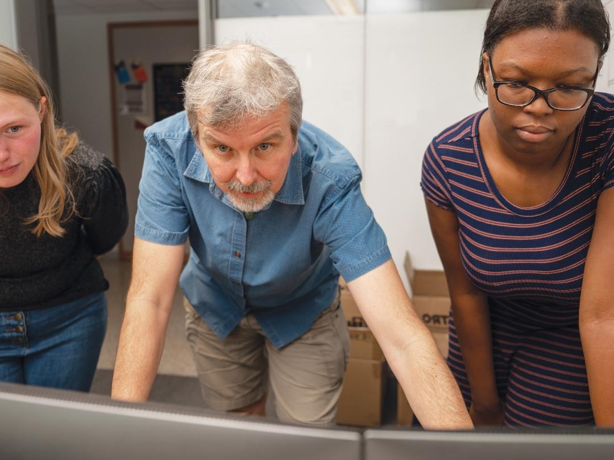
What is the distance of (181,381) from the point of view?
9.16ft

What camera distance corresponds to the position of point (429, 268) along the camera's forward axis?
8.54 feet

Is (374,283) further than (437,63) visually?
No

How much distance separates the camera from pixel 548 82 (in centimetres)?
81

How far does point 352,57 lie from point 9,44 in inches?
57.0

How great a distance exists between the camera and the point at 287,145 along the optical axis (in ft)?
3.24

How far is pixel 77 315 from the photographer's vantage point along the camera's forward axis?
137cm

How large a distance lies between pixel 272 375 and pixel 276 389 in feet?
0.15

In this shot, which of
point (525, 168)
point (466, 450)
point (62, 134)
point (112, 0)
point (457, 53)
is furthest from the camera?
point (112, 0)

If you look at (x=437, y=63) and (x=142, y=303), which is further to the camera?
(x=437, y=63)

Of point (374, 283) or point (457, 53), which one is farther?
point (457, 53)

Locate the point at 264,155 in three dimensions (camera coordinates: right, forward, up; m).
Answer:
(-0.07, 0.97, 0.13)

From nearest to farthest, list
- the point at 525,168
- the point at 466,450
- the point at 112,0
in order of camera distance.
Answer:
the point at 466,450 → the point at 525,168 → the point at 112,0

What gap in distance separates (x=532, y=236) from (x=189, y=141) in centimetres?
68

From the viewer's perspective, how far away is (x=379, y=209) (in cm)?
262

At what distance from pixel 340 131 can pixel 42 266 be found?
1615mm

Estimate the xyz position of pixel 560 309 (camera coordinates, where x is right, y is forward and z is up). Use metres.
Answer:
(0.48, 1.08, -0.15)

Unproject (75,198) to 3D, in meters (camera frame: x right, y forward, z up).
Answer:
(-0.52, 1.31, 0.07)

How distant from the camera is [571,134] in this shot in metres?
0.96

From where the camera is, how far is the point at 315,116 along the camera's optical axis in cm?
264

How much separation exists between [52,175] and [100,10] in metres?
4.13

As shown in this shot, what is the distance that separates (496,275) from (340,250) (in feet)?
0.97

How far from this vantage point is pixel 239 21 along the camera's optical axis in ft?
8.48
